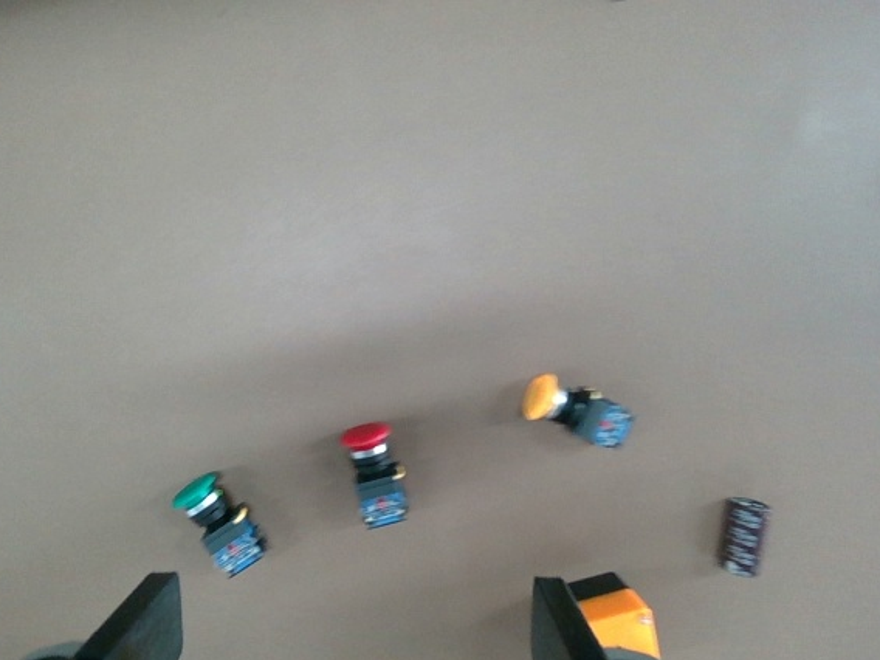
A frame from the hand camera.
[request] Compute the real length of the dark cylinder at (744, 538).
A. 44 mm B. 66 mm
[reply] B.
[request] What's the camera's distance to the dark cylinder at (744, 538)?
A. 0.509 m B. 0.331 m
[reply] A.
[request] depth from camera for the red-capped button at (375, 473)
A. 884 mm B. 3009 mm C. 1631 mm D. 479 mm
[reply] D.
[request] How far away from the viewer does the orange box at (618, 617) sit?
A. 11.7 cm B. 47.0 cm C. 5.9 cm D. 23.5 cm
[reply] B.
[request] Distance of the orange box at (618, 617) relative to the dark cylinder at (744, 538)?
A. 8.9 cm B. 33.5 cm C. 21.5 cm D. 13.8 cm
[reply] D.
